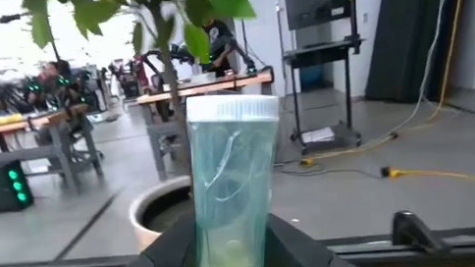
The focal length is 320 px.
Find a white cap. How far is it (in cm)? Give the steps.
Location: (213, 107)
Edge pixels: (186, 108), (278, 107)
Size in pixels = √((278 − 186)² + (108 − 107)²) = 92 px
Real size ≈ 2.4 cm
Distance = focal length × real size ÷ size in pixels = 320 × 2.4 ÷ 92 = 8.3 cm
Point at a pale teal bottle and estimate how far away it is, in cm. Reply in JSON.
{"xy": [233, 120], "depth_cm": 8.0}
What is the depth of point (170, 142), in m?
3.353
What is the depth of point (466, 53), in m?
3.972
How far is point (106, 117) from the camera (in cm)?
470.9
